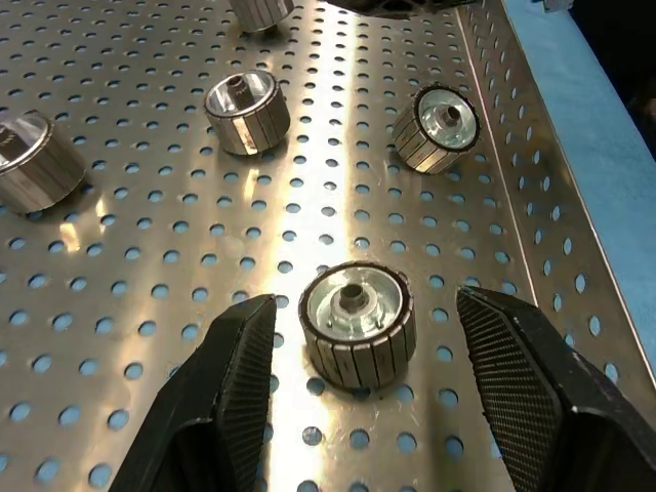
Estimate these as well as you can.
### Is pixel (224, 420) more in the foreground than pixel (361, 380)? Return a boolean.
true

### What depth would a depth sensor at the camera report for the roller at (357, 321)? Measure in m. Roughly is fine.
0.12

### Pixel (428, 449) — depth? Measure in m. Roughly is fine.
0.12

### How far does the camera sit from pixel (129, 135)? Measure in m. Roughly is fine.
0.18

